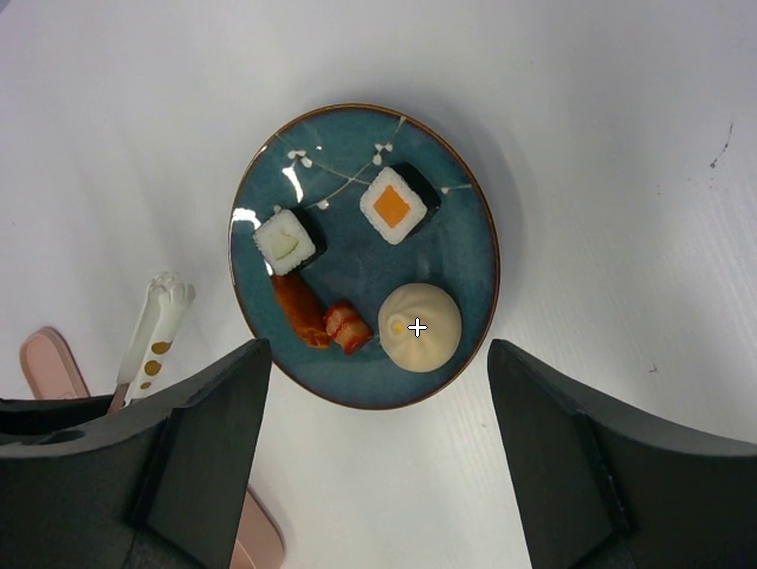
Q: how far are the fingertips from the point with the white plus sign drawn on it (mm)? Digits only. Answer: 142
